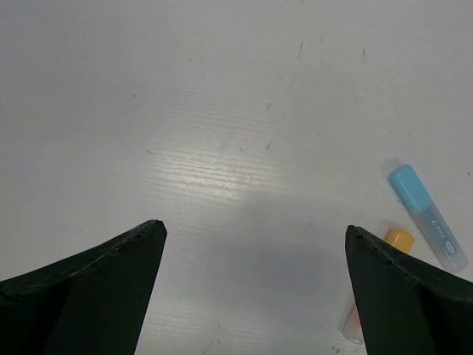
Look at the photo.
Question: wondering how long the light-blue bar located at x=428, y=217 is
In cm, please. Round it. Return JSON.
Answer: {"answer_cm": 12}

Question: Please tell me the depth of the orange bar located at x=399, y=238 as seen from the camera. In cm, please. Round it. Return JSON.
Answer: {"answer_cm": 32}

